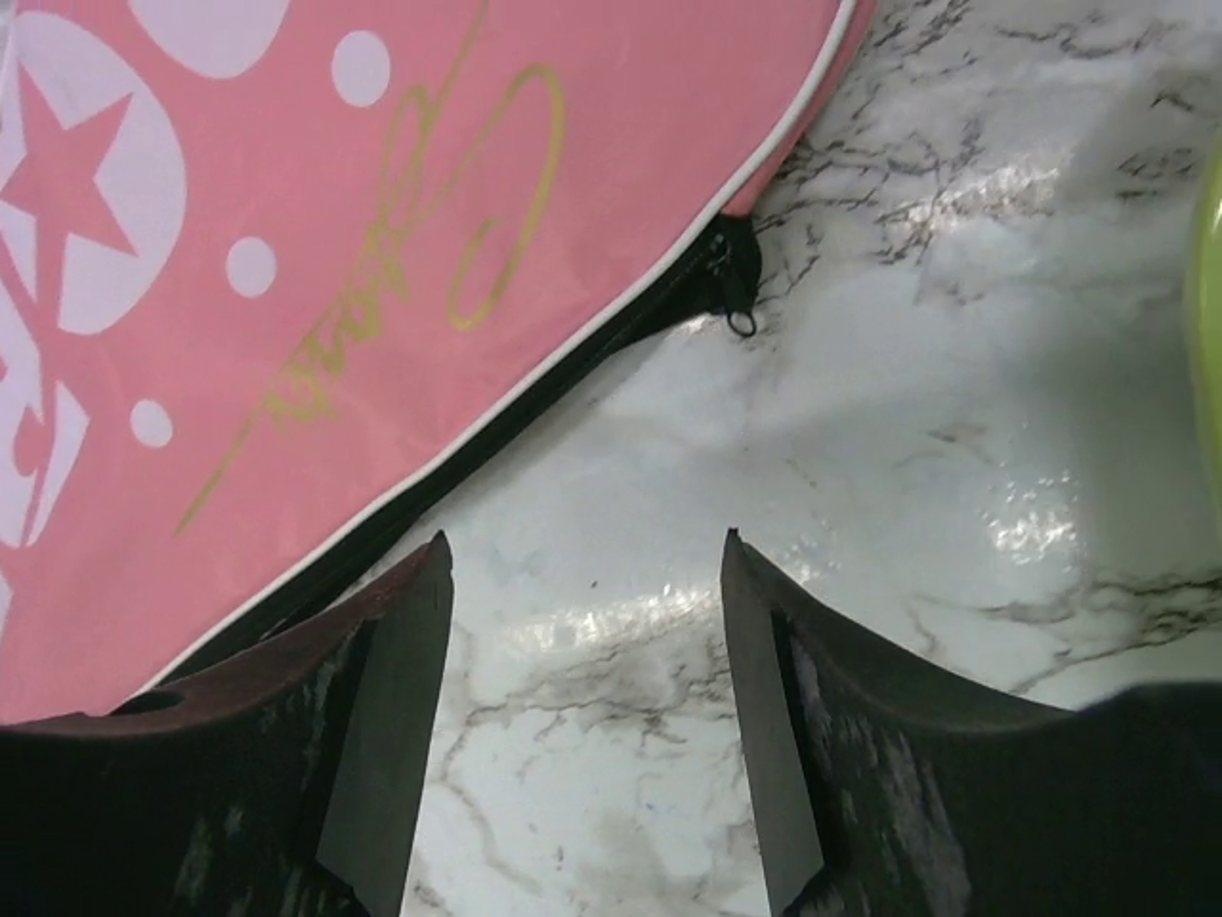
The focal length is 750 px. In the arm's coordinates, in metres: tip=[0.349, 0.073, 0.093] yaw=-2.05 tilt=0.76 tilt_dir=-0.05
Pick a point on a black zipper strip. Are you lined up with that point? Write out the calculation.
Black zipper strip: at (715, 276)
Where the gripper would land if it went straight down: (693, 481)
Error right in the picture ≈ 0.007 m
Error up in the picture ≈ 0.058 m
Picture right, in the arm's axes = (cos(yaw), sin(yaw)) = (cos(-2.05), sin(-2.05)) = (-0.461, -0.887)
Picture up, in the arm's axes = (-sin(yaw), cos(yaw)) = (0.887, -0.461)
Move = error right × picture right + error up × picture up = 0.007 × (-0.461, -0.887) + 0.058 × (0.887, -0.461) = (0.048, -0.033) m
Goal = tip + move = (0.349, 0.073) + (0.048, -0.033) = (0.397, 0.040) m
Distance to move = √(0.048² + (-0.033)²) = 0.058 m
Lined up (within 0.02 m)? 0.058 ≥ 0.02, so no
